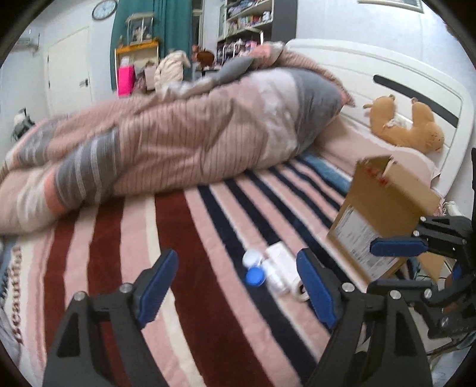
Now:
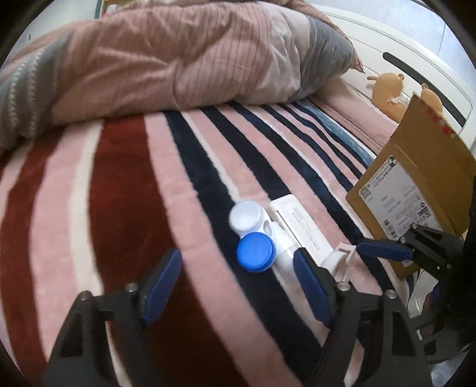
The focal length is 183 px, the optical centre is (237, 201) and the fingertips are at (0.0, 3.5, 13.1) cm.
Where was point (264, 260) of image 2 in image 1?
[258, 280]
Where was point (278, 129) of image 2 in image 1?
[279, 190]
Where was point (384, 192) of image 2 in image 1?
[349, 230]
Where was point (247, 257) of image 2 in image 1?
[251, 279]
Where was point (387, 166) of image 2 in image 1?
[348, 212]
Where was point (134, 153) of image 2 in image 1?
[183, 222]
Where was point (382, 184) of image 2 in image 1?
[346, 225]
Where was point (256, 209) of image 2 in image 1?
[256, 254]
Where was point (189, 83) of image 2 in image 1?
[212, 165]
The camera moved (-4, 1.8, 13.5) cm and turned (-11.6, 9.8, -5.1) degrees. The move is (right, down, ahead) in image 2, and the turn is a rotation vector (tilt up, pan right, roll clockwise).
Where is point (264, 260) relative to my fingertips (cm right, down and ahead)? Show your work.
Match in image 1: (258, 280)
Lens distortion: small
Corrected for the turn = (258, 280) rotated by (11.6, -9.8, 5.1) degrees = (221, 239)
Disparity in x = 221 - 264 = -43 px
Pixels from centre = 221 - 237 = -16 px
Depth = (focal length × move right - pixels from centre × move ahead) / disparity = (183 × (-4) - (-16) × 13.5) / (-43) = (-732 - (-216)) / (-43) = -516 / (-43) = 12.0 cm
Right of the camera ≈ 1.9 cm
Down from the camera ≈ 4.1 cm
Offset = (right, down, depth) - fingertips = (1.9, 4.1, 12.0) - (0.0, 3.5, 13.1) = (1.9, 0.6, -1.1) cm
If I closed now, would that point be between the fingertips? yes
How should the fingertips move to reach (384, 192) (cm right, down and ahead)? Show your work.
Match in image 1: (349, 230)
Lens distortion: too large to triangulate
Depth ≈ 17.1 cm
Right of the camera ≈ 18.1 cm
Down from the camera ≈ -1.1 cm
Offset = (right, down, depth) - fingertips = (18.1, -1.1, 17.1) - (0.0, 3.5, 13.1) = (18.1, -4.6, 4.0) cm
If I closed now, would that point be between the fingertips? no
